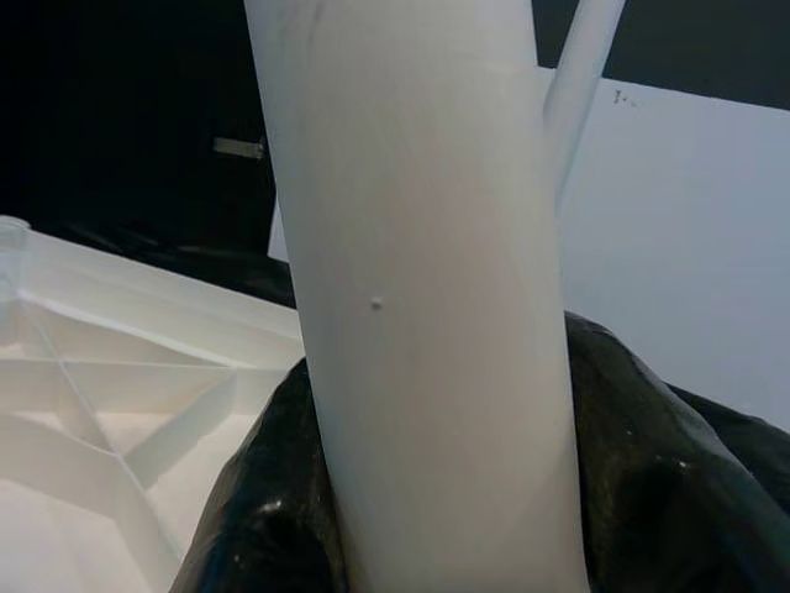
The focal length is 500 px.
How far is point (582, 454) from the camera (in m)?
0.065
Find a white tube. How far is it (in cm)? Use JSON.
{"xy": [404, 104], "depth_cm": 5.5}
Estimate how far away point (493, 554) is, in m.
0.061
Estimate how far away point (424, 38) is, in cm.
5.4
